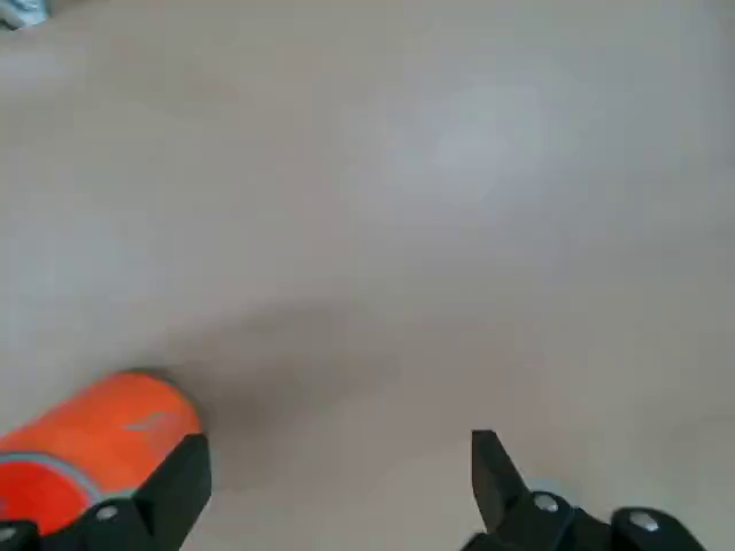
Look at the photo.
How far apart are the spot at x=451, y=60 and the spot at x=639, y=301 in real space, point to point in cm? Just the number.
40.0
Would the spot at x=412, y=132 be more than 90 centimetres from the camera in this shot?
no
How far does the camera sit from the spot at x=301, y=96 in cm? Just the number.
55.9
